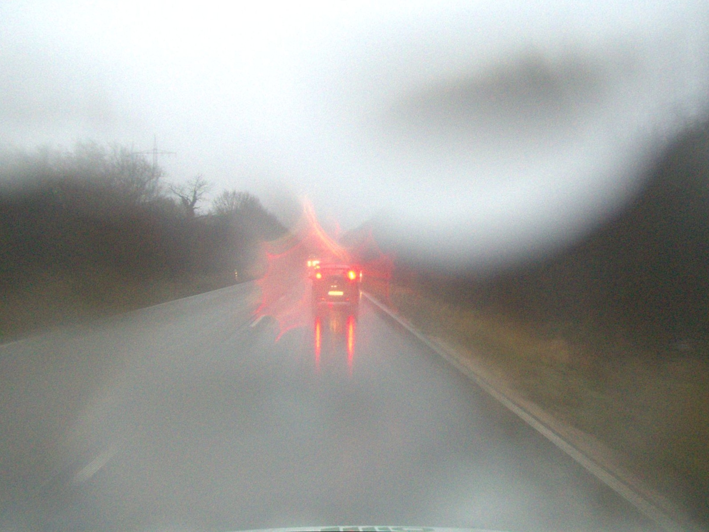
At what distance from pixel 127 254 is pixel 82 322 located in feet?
58.3

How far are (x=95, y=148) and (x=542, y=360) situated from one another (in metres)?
26.2

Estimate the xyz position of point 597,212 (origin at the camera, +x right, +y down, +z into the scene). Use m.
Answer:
(6.10, -1.29, 18.05)

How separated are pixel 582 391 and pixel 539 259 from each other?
1638 cm

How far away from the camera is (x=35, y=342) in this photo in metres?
13.7

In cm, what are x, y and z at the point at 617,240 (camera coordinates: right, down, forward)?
(624, -59, 1706)

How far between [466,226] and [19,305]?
19.2 m

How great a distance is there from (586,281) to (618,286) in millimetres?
2330

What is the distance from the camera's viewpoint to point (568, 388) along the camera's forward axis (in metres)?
8.73

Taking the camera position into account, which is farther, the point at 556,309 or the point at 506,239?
the point at 506,239

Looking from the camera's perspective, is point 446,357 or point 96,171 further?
point 96,171

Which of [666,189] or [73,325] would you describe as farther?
[666,189]

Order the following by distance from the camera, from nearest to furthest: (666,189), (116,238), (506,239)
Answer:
1. (666,189)
2. (506,239)
3. (116,238)

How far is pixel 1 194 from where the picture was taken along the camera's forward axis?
2298cm

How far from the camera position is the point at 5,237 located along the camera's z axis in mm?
22320

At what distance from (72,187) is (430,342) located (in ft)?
64.1

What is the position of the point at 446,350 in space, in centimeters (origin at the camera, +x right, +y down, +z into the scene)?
(172, 150, 1348)

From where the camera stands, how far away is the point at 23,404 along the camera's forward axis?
7.59 m

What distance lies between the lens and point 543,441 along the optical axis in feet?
22.1

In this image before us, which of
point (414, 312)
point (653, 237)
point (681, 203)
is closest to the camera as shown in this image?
point (681, 203)

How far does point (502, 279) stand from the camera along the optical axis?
24743 mm

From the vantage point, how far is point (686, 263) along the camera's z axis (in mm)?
14500

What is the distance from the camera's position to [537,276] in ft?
77.8
